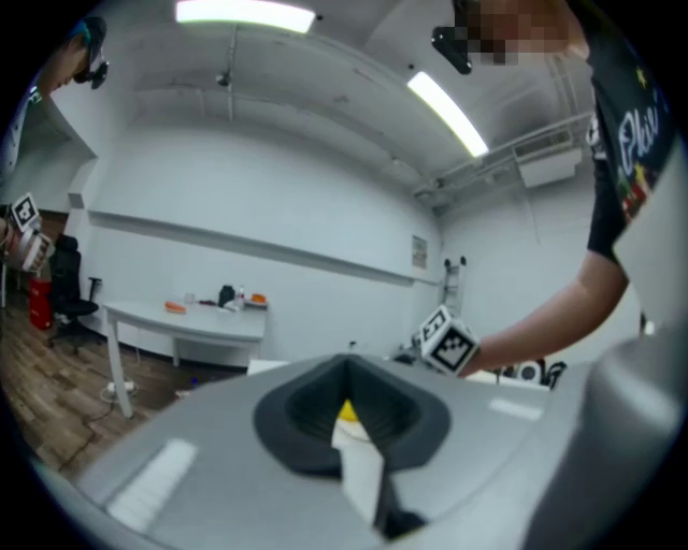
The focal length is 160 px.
**Question:** Estimate depth: the point located at x=346, y=410.
**Answer:** About 0.27 m

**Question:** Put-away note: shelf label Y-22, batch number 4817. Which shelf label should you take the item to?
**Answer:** You should take it to the shelf labelled Y-22.

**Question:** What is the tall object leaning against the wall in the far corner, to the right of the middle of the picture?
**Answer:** A ladder.

**Question:** Is the gap between the camera and the point at x=310, y=182 smaller than 4 m?
**Answer:** Yes

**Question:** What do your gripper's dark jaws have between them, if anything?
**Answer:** Something white and yellow.

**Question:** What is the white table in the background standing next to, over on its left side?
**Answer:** The white table is next to a black office chair.

